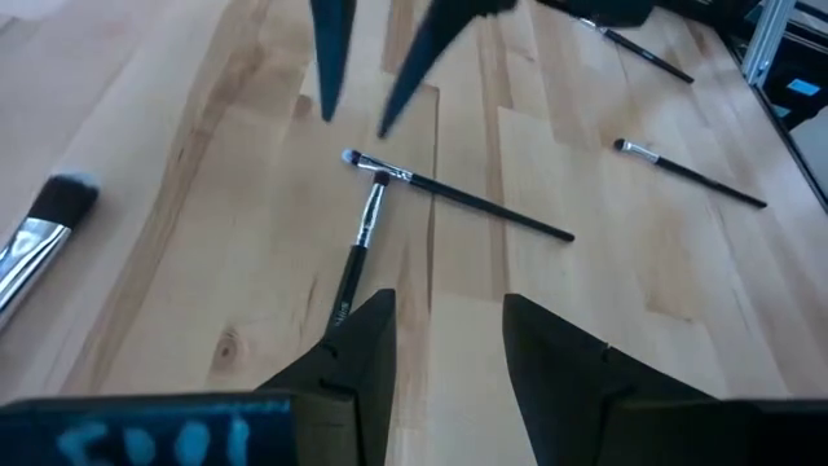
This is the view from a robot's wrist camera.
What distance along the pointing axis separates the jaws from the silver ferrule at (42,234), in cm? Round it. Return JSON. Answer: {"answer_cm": 5}
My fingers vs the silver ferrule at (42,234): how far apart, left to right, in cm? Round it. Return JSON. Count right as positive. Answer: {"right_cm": -15}
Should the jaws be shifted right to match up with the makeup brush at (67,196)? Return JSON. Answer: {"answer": false}
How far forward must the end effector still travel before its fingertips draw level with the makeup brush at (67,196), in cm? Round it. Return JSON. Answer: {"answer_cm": 6}
